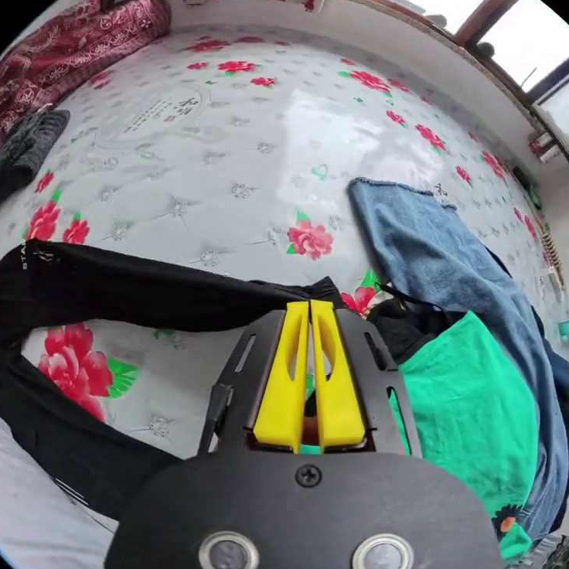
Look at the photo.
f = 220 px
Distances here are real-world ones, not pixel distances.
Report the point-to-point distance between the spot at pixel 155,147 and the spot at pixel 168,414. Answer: 60.3 cm
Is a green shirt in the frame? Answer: yes
